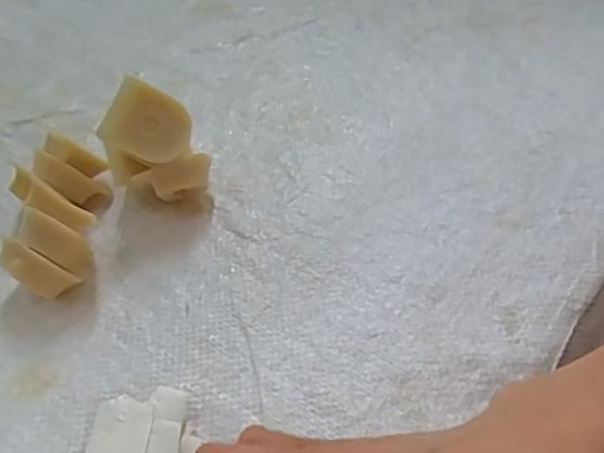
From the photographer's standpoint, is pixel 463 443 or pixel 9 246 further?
pixel 9 246

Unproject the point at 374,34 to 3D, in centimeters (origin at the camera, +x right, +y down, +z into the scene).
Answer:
(6.2, -16.3, 53.5)

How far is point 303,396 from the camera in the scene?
0.970 feet

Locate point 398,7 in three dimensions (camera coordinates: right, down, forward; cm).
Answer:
(8.6, -19.4, 56.0)

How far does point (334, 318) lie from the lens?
0.327 meters

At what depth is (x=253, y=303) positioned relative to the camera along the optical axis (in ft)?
1.103

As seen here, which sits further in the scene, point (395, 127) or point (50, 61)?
point (50, 61)

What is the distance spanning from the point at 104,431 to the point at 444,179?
9.65 inches

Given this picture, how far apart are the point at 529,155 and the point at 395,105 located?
0.332ft

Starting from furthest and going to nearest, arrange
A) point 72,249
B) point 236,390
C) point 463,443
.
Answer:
1. point 72,249
2. point 236,390
3. point 463,443

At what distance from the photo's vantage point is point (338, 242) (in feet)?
1.197

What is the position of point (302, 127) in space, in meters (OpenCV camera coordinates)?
(0.001, -0.070, 0.444)

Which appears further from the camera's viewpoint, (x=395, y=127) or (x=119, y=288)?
(x=395, y=127)

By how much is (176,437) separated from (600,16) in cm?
48.2

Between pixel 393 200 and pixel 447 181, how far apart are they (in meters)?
0.039

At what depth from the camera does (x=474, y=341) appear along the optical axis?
12.18 inches

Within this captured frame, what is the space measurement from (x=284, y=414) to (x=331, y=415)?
0.021m

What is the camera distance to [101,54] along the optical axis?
0.529 m

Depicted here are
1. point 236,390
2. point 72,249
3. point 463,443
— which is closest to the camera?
point 463,443

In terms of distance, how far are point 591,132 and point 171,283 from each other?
0.291 meters

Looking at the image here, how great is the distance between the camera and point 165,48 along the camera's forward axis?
0.536 metres

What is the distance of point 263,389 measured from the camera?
30.0cm

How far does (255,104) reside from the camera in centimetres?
46.6
